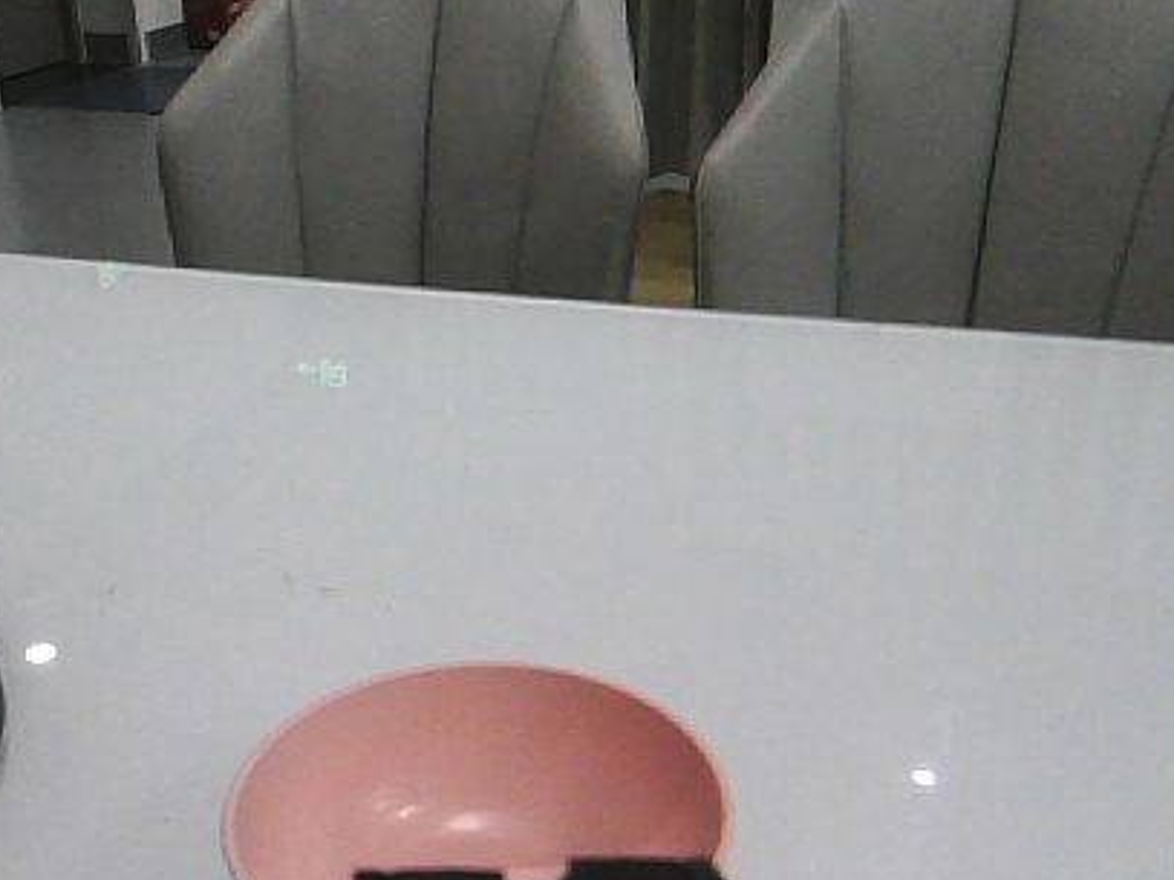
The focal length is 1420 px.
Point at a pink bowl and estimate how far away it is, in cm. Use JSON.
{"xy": [488, 768], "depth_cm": 43.4}
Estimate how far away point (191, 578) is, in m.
0.606
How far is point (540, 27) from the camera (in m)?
1.338
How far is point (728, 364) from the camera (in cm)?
82.0
